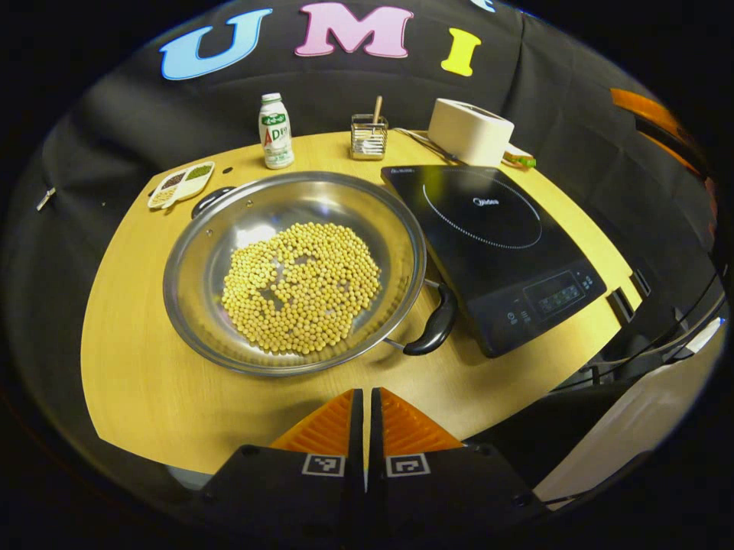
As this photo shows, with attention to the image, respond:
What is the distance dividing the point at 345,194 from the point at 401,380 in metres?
0.26

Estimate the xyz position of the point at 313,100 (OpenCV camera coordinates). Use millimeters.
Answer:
(-158, -607, 552)

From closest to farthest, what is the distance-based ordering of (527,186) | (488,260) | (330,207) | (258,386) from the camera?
(258,386), (488,260), (330,207), (527,186)

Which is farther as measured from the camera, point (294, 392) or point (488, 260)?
point (488, 260)

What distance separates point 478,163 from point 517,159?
191 mm

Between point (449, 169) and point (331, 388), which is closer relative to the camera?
point (331, 388)

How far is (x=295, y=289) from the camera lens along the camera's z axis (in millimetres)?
261

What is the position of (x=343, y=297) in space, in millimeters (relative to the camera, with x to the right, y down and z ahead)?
(-25, 27, 259)

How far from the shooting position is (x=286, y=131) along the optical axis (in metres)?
0.39

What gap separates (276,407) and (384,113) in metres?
0.92

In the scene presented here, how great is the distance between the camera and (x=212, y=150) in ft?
1.80

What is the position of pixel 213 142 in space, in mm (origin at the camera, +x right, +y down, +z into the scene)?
(-465, -465, 533)

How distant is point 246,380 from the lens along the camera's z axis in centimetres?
20.3

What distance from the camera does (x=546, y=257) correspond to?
0.877ft

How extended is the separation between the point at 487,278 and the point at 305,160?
0.47 m

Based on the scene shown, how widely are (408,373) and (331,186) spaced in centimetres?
27.0

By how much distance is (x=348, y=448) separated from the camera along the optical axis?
0.08 m

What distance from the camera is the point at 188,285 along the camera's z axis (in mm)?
209

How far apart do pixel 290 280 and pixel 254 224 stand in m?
0.11

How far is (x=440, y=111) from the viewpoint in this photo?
47.9 cm

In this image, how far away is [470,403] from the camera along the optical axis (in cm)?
19.6

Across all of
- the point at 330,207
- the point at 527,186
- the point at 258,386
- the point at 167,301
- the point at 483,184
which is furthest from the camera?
the point at 527,186

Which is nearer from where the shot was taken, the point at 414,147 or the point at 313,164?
the point at 313,164
